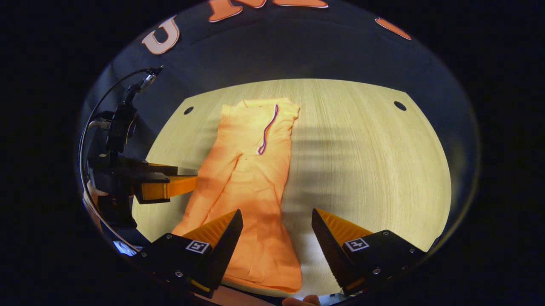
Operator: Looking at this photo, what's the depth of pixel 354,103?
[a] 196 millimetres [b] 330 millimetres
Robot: [b]
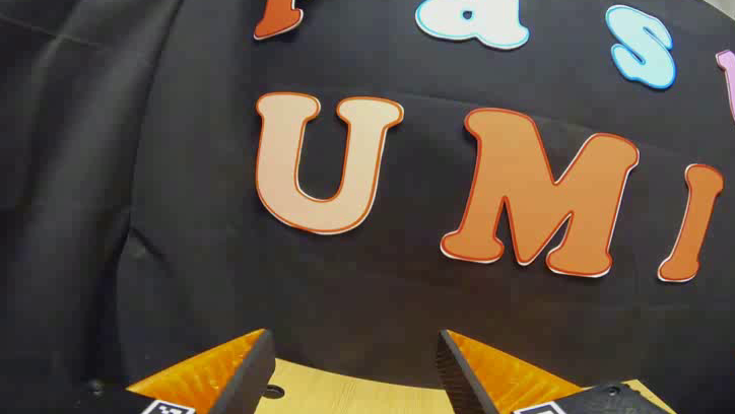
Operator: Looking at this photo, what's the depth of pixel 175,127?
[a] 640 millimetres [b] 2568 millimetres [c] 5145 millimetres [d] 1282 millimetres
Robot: [a]
